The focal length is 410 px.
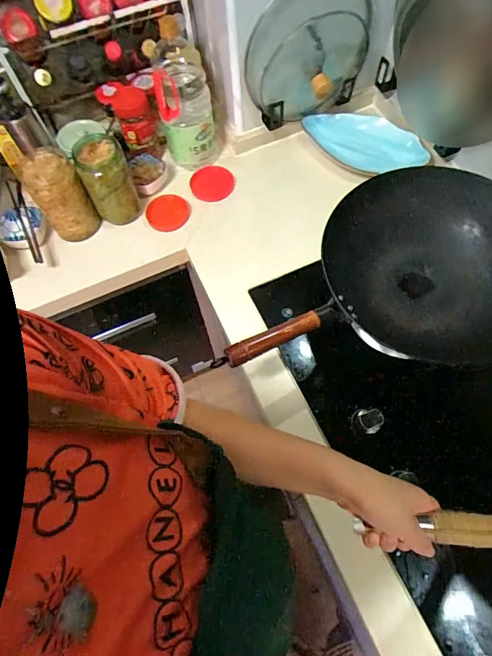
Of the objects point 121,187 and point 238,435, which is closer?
point 238,435

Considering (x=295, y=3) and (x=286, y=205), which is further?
(x=286, y=205)

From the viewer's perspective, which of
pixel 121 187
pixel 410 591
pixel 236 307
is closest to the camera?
pixel 410 591

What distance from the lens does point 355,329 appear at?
0.741m

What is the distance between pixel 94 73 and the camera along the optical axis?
2.897 ft

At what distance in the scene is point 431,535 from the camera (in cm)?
43.5

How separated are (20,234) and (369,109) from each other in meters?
0.889

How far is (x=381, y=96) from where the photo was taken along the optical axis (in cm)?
99.7

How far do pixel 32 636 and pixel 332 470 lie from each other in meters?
0.299

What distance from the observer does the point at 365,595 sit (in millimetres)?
584

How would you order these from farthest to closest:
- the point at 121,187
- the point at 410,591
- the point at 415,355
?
the point at 121,187 > the point at 415,355 > the point at 410,591

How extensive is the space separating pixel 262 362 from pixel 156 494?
466mm

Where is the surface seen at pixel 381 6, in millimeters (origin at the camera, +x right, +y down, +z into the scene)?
(291, -693, 878)

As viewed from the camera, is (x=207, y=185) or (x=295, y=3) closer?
(x=295, y=3)

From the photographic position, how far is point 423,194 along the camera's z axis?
2.356ft

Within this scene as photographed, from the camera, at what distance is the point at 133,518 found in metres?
0.283

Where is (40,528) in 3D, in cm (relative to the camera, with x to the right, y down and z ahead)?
(-11.7, 11.3, 23.1)

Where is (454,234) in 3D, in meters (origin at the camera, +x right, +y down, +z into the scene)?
(0.369, -0.165, 0.722)

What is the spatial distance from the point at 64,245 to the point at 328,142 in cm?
64.2

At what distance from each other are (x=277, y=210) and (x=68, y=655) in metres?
0.894

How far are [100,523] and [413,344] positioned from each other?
0.613 metres

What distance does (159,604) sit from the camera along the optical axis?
267 mm

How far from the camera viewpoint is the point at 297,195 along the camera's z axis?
96.7cm
